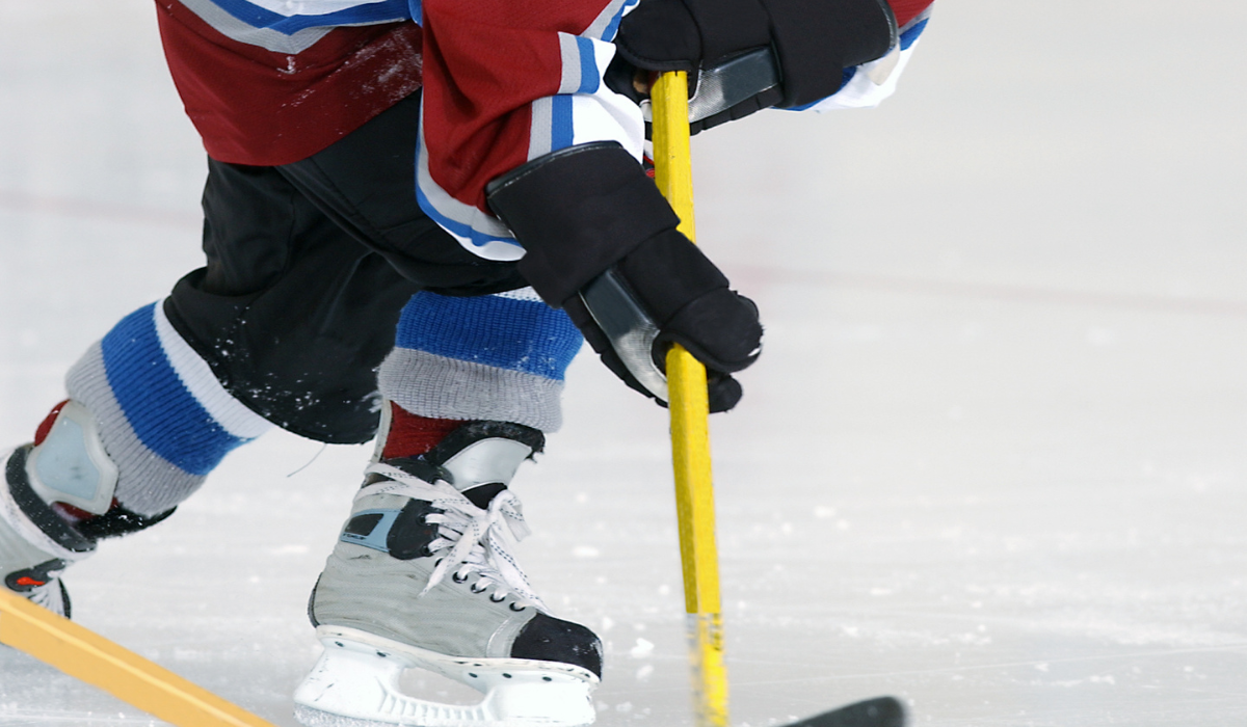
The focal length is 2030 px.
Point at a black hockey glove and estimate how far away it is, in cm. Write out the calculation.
Position in the image: (625, 269)
Opposite edges: (525, 165), (740, 397)
Size in pixels = √((740 - 525)² + (397 - 165)²) = 316 px
Physical size ≈ 28.0 cm
Depth = focal length · physical size / size in pixels = 2030 · 28.0 / 316 = 179.9 cm
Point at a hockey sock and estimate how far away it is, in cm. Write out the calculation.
Position in the image: (154, 413)
Opposite edges: (113, 328), (191, 492)
Size in pixels = √((191 - 113)² + (492 - 328)²) = 182 px
Physical size ≈ 21.4 cm
Depth = focal length · physical size / size in pixels = 2030 · 21.4 / 182 = 238.7 cm
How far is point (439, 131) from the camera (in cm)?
186.2
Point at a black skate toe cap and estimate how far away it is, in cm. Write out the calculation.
Position in the image: (559, 644)
Opposite edges: (516, 636), (601, 652)
Size in pixels = √((601 - 516)² + (652 - 636)²) = 86 px
Physical size ≈ 8.8 cm
Depth = focal length · physical size / size in pixels = 2030 · 8.8 / 86 = 207.7 cm
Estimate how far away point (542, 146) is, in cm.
180.4
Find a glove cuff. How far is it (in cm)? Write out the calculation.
Position in the image: (578, 215)
Opposite edges: (515, 237), (655, 187)
Size in pixels = √((655 - 515)² + (237 - 187)²) = 149 px
Physical size ≈ 13.2 cm
Depth = focal length · physical size / size in pixels = 2030 · 13.2 / 149 = 179.8 cm
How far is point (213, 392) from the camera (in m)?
2.38
